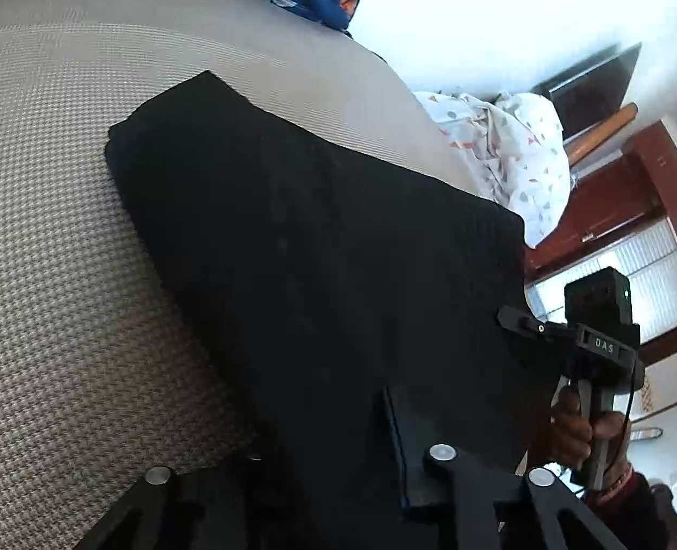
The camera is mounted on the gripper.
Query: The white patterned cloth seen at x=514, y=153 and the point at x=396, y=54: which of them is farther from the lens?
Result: The white patterned cloth seen at x=514, y=153
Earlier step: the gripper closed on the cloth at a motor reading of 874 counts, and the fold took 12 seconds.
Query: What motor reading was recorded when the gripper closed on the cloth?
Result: 874 counts
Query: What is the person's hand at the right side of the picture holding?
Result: It is holding a black hand-held gripper device.
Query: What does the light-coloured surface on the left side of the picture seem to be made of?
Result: It seems to be made of woven fabric.
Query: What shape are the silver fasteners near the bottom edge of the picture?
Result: They are round.
